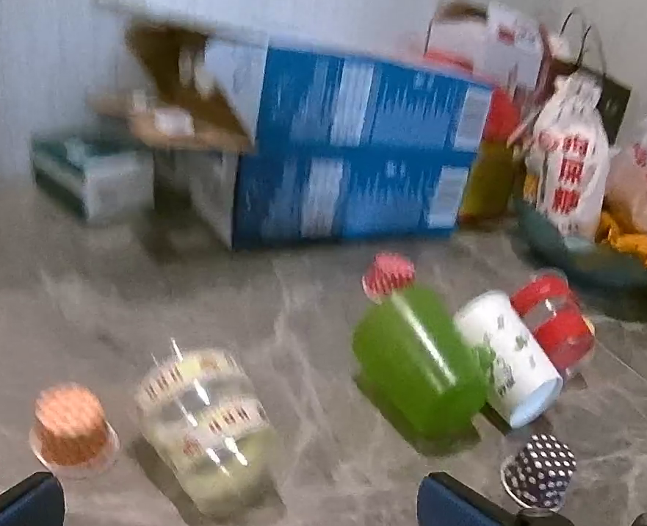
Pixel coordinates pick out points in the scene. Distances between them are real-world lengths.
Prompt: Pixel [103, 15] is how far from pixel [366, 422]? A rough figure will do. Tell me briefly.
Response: ~55 cm

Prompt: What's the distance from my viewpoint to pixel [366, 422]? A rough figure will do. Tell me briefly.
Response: Maybe 35 cm.

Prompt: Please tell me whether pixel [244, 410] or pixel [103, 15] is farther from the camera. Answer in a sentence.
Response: The farther one is pixel [103, 15].

